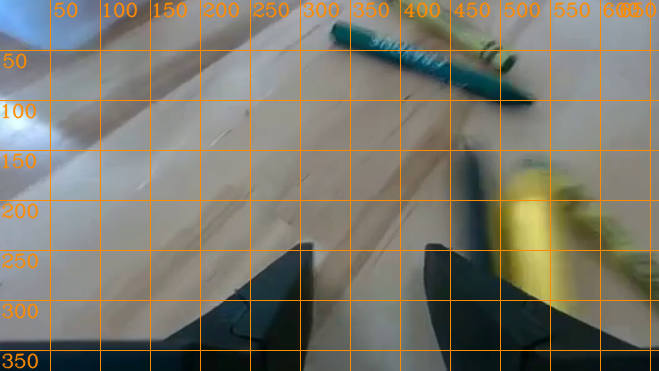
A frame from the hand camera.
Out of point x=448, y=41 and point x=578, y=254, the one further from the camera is point x=448, y=41.
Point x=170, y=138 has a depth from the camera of 0.14 m.
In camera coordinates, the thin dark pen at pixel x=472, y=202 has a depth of 0.13 m.
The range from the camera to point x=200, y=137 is 0.14 m.
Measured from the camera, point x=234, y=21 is 0.18 m away.
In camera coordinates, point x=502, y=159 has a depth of 0.14 m.
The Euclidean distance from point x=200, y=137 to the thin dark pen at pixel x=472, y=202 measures 0.09 m.
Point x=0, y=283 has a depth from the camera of 0.11 m.
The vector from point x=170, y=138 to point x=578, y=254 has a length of 0.14 m.
